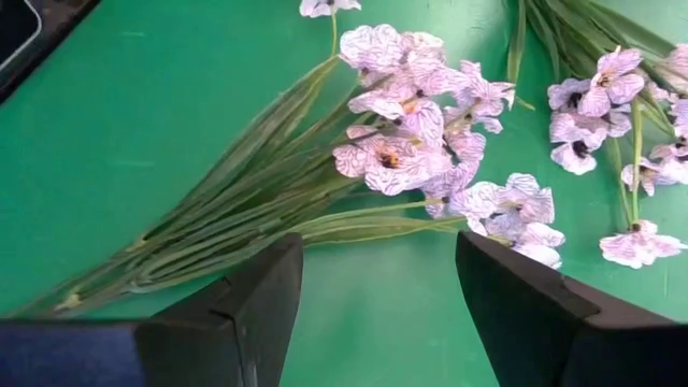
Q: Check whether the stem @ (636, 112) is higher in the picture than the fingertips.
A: yes
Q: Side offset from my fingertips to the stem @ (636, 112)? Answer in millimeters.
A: right: 151 millimeters
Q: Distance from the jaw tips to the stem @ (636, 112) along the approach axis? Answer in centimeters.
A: around 9.8 centimeters
